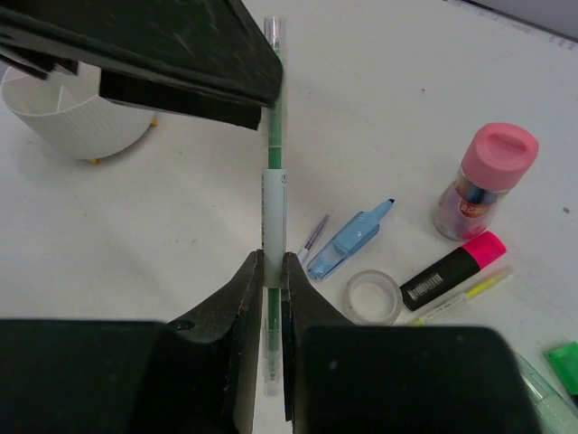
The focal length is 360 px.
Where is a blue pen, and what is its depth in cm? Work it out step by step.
Location: (362, 226)
Edge pixels: (342, 228), (361, 247)
Apparent size = √((361 − 342)² + (247 − 228)²) = 27 px
Physical size ≈ 2.5 cm
Depth = focal length × physical size / apparent size = 360 × 2.5 / 27 = 33.3 cm
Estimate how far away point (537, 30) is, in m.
0.460
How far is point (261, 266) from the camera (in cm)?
14.1
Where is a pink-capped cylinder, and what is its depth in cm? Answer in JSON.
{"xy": [502, 151], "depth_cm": 23.7}
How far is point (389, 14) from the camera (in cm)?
51.1
